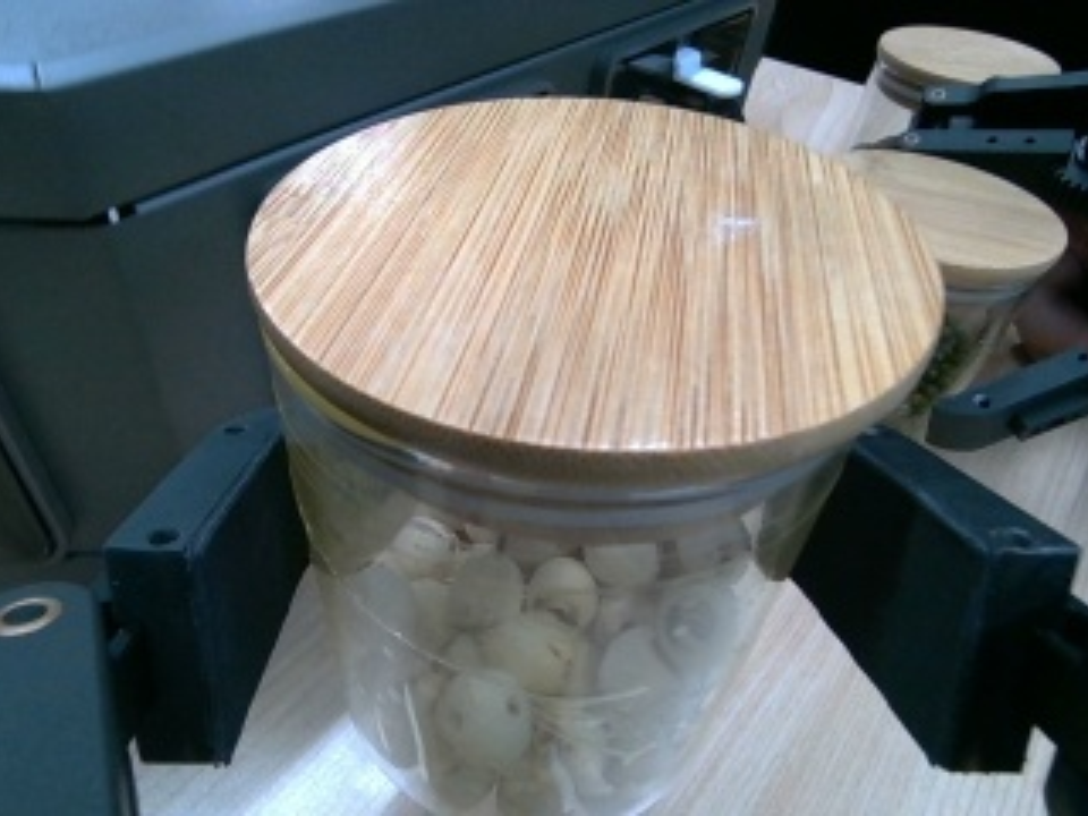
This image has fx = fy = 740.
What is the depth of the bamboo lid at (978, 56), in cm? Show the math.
True size ≈ 6.1 cm
Opposite edges: (878, 56), (1048, 56)
Size in the image = 1048 − 878 = 170 px
Depth = focal length × true size ÷ size in the image = 740 × 6.1 ÷ 170 = 26.6 cm
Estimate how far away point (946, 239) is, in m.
0.175
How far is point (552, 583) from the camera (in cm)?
6.0
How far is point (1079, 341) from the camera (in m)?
0.227
